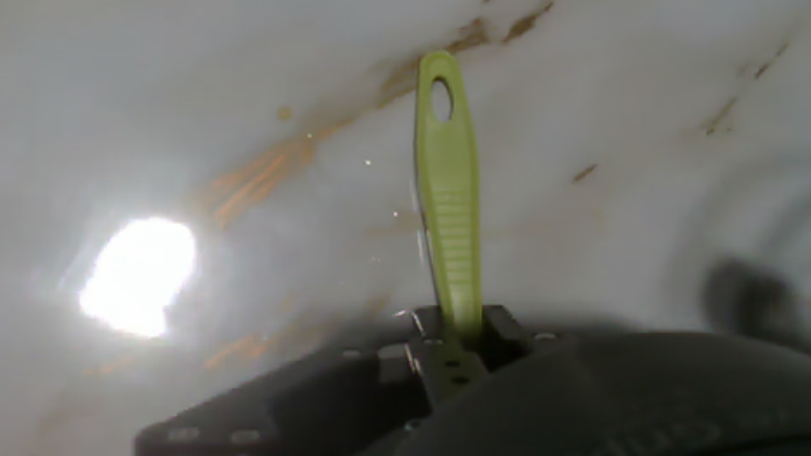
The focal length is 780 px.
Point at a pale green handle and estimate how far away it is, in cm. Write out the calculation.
Pixel: (444, 139)
Opposite edges: (419, 200), (476, 197)
Span in pixels = √((476 - 419)² + (200 - 197)²) = 57 px
Physical span ≈ 1.6 cm
Depth = focal length · physical span / span in pixels = 780 · 1.6 / 57 = 21.9 cm
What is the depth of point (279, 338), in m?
0.208
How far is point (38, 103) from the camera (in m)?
0.214
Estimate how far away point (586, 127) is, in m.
0.229
